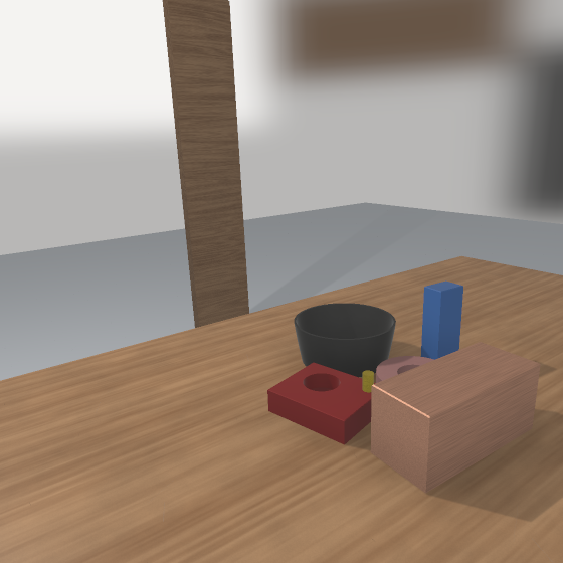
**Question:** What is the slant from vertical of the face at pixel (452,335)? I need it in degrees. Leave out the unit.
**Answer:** 0

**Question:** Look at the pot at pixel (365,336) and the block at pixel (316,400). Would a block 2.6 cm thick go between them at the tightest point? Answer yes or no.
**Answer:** No.

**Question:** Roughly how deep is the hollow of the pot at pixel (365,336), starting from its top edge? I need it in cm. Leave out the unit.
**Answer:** 4.0

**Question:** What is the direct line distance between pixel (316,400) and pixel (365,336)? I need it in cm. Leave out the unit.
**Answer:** 16.5

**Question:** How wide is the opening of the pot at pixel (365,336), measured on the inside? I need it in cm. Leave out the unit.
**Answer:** 9.8

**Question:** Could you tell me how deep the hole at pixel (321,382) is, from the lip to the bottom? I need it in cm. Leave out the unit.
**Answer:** 1.4

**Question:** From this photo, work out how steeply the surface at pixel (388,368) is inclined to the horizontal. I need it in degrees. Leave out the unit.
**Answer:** 0

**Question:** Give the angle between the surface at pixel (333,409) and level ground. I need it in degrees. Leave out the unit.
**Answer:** 1

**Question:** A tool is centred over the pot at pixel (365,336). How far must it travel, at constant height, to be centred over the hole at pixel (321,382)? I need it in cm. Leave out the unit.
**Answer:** 9.3

